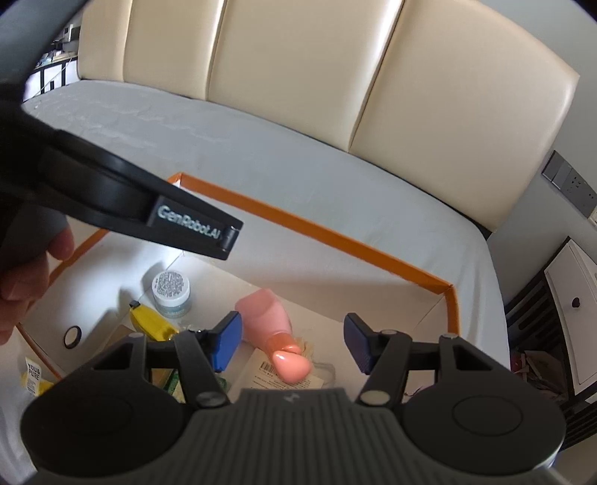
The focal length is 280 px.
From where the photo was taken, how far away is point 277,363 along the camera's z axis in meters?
0.19

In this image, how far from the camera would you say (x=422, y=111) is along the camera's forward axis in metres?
0.54

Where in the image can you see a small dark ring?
(73, 337)

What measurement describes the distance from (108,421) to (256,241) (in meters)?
0.24

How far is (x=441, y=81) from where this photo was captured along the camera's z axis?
0.47 m

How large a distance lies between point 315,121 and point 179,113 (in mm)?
371

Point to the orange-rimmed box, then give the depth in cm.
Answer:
[335,238], 24.7 cm

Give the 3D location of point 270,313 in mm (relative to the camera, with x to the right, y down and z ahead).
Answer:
(-21, 54, 239)

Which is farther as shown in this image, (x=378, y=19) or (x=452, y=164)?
(x=452, y=164)

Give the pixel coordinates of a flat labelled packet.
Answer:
(276, 377)

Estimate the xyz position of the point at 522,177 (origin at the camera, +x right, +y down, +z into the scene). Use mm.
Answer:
(560, -181, 499)

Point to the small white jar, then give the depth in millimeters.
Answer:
[171,288], 256 millimeters

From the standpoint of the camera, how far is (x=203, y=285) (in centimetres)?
30.9

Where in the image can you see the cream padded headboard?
(298, 67)

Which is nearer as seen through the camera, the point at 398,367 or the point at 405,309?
the point at 398,367

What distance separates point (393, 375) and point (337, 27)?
0.71 m

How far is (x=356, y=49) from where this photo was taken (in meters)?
0.52

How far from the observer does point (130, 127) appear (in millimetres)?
554

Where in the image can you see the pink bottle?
[269,317]

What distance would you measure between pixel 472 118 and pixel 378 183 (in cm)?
28.4

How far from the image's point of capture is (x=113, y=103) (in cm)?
65.9

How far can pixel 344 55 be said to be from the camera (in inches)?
21.08

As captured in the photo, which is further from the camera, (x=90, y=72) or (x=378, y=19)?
(x=90, y=72)
